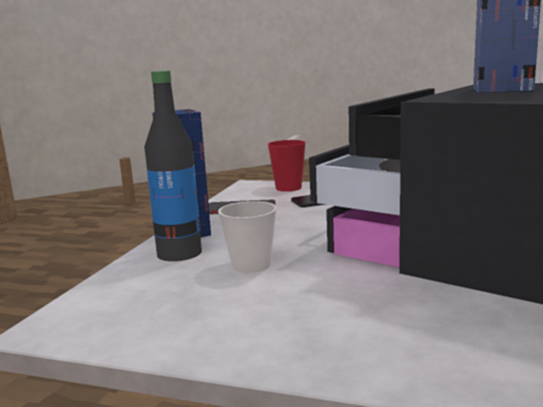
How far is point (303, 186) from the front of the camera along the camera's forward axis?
134.8 centimetres

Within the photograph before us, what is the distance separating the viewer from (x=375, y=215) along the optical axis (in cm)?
96.8

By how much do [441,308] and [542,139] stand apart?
23.6 centimetres

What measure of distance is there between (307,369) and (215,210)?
0.61 metres

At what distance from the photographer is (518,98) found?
71.3 cm

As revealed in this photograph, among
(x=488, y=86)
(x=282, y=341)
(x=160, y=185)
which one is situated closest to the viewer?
(x=282, y=341)

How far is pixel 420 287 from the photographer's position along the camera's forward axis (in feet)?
2.50

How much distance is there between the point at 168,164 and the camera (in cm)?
86.2

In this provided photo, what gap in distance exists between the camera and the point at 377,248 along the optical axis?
0.84m

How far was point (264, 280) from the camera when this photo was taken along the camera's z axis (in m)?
0.81

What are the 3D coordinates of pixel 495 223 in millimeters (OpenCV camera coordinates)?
(285, 25, 707)

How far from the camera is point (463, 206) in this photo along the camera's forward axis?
727 mm

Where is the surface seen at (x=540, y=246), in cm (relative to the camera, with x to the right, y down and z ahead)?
(32.9, 5.2, 68.0)

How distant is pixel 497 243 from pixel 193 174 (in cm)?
46.6

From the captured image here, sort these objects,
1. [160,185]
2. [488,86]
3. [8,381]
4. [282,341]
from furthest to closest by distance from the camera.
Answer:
[8,381], [160,185], [488,86], [282,341]

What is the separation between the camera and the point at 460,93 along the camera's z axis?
2.680 ft

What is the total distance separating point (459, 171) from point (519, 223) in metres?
0.10

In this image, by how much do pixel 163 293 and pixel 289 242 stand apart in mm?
262

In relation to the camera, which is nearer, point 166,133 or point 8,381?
point 166,133

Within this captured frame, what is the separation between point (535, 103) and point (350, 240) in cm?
32.9

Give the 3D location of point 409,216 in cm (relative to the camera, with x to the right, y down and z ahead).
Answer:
(19.3, 1.8, 77.9)

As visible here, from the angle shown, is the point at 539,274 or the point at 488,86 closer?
the point at 539,274

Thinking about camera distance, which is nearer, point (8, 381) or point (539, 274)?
point (539, 274)
